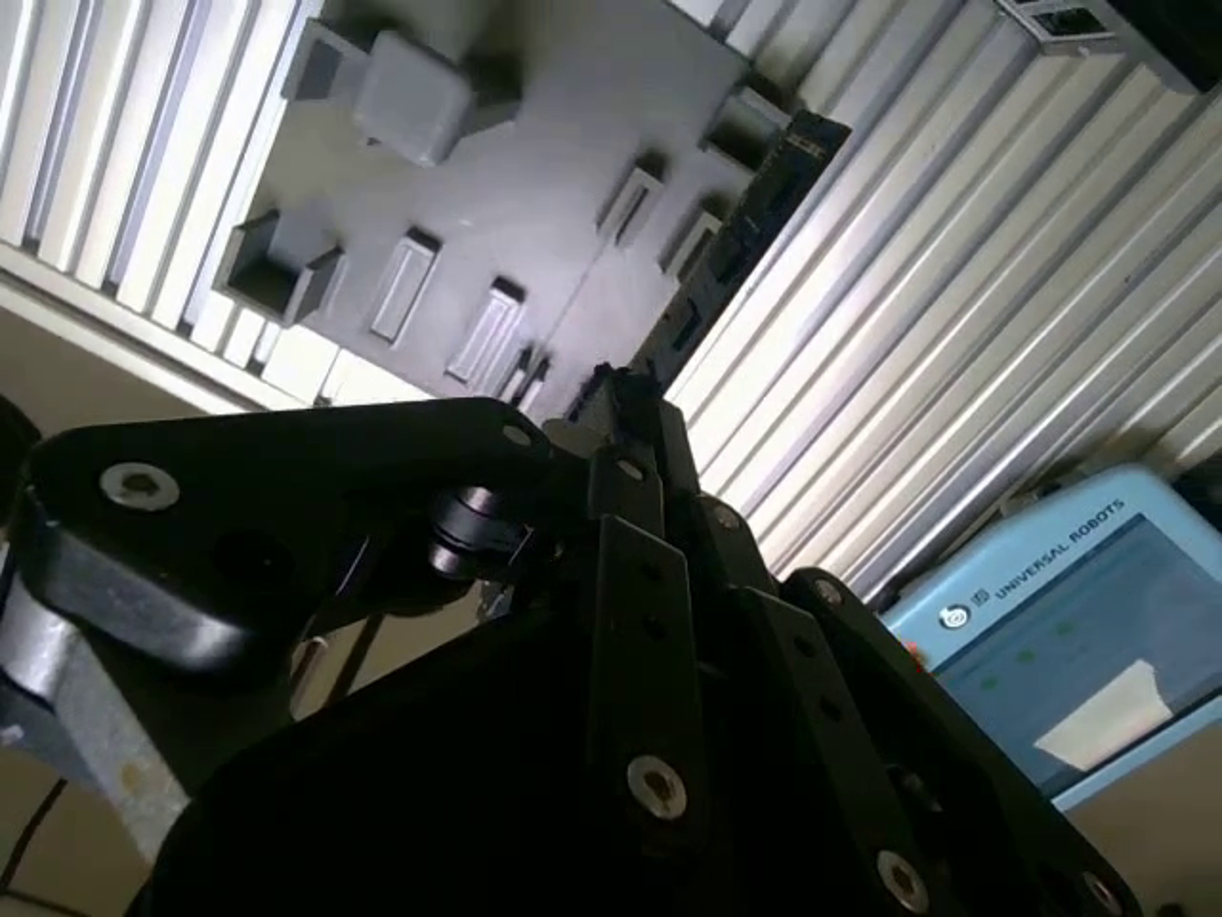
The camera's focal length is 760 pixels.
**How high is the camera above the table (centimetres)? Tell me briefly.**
The camera is at 37.6 centimeters.

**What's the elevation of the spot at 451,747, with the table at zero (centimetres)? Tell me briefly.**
Its height is 32.8 centimeters.

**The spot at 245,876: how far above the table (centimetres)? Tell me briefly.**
Its height is 34.4 centimeters.

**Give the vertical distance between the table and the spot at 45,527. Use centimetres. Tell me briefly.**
It's 32.4 centimeters up.

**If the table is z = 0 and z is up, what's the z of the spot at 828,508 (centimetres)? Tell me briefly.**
Its height is 0.0 centimeters.

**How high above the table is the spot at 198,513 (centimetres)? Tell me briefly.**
Its height is 31.7 centimeters.

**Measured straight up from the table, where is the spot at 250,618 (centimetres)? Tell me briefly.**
It's 32.6 centimeters up.

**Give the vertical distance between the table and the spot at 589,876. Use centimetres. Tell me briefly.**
It's 34.0 centimeters up.

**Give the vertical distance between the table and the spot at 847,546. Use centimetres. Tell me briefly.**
It's 0.0 centimeters up.

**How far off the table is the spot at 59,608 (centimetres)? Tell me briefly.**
It's 32.5 centimeters up.

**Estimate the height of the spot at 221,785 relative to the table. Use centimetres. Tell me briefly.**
Its height is 33.9 centimeters.

